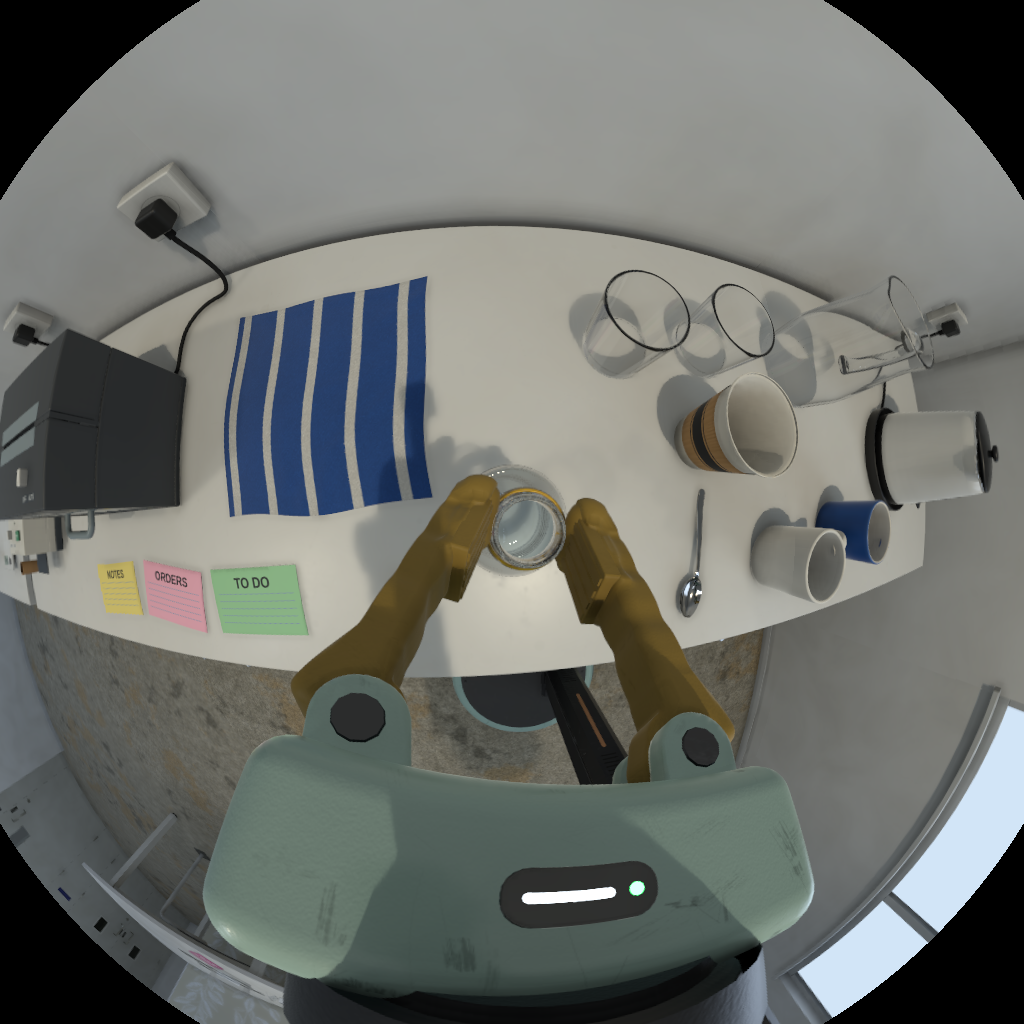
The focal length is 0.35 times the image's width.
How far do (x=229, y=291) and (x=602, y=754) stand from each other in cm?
91.4

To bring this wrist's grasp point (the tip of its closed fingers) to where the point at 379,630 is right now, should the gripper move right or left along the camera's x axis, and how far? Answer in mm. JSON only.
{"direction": "left", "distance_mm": 33}

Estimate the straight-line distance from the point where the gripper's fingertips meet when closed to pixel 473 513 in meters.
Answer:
0.030

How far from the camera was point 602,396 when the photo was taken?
34.3 centimetres

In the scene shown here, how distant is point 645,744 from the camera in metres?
0.062

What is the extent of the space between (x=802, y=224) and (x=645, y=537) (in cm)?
46.2

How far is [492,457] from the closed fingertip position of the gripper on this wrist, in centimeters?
20.9

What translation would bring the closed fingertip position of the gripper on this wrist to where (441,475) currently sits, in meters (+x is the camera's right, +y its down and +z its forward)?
(-0.072, -0.038, 0.196)

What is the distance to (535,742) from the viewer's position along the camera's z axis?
3.919ft

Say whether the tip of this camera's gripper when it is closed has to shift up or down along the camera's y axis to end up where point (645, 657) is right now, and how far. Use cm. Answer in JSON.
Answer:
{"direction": "down", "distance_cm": 3.2}

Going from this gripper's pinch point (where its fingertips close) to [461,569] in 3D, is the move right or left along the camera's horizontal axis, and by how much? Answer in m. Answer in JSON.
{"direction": "left", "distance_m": 0.020}

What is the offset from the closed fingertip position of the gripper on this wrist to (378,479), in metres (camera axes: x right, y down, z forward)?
(-0.133, -0.034, 0.191)

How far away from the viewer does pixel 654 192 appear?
26.5 centimetres

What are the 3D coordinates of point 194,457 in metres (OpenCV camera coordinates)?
(-0.373, -0.064, 0.306)

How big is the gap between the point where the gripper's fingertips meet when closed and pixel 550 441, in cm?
21.8

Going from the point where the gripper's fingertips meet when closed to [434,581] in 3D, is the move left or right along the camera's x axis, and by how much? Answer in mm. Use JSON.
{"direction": "left", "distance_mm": 26}

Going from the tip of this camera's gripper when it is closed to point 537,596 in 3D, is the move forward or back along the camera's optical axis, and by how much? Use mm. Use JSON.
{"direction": "forward", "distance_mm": 207}

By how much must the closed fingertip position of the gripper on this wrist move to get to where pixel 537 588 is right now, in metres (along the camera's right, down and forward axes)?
(0.018, 0.070, 0.207)

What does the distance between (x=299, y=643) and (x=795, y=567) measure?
52.3 centimetres

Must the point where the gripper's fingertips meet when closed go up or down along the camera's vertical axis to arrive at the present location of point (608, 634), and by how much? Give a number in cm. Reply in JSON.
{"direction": "down", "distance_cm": 3.3}
